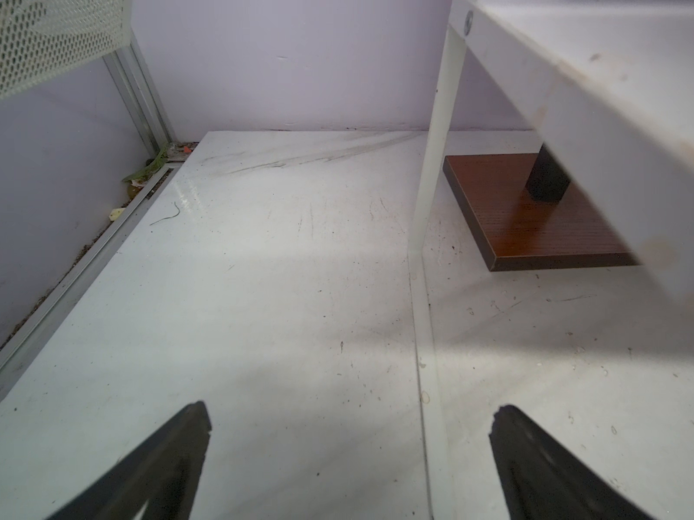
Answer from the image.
Relative to the camera, point (353, 490) sits at a depth of one hundred forty-six millimetres.
The Euclidean distance from point (283, 441) to point (394, 134) measures three hundred fifty-nine millimetres.
The estimated depth of point (170, 303) from the camera is two hundred twenty-five millimetres.
